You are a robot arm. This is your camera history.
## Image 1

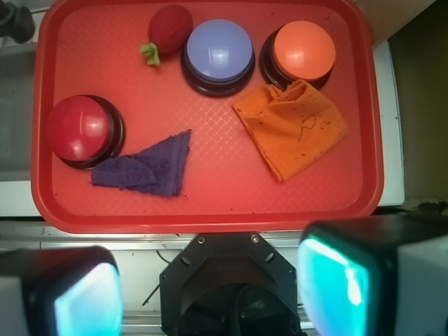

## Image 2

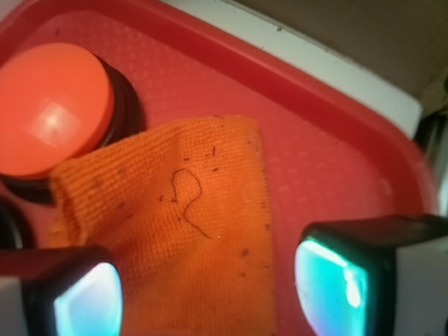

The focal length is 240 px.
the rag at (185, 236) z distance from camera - 11.0 cm.
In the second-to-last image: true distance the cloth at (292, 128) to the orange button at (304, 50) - 8.4 cm.
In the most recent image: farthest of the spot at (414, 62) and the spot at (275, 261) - The spot at (414, 62).
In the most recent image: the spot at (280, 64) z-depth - 13.9 cm.
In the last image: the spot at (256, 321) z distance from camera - 10.5 cm.
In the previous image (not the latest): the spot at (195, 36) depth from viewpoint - 25.7 cm.
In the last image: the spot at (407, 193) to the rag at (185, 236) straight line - 12.0 cm.
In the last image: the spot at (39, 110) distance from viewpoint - 9.5 cm.
